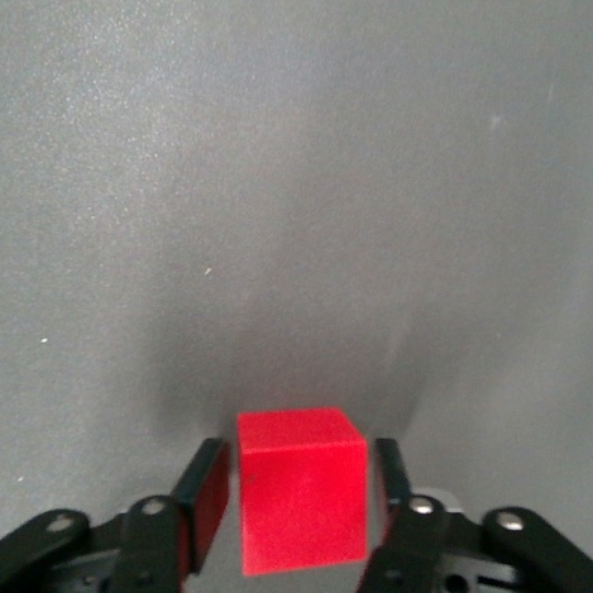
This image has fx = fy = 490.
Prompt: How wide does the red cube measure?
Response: 33 millimeters

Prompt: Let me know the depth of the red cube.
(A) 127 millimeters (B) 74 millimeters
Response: (A)

